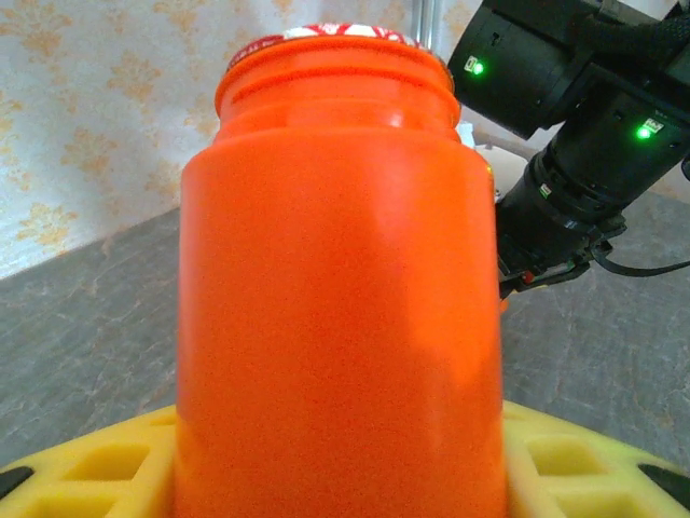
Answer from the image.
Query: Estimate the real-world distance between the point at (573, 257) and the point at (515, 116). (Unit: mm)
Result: ~105 millimetres
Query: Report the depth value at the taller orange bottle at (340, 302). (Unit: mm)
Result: 52 millimetres or so.
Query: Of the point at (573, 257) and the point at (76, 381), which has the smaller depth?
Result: Going with the point at (573, 257).
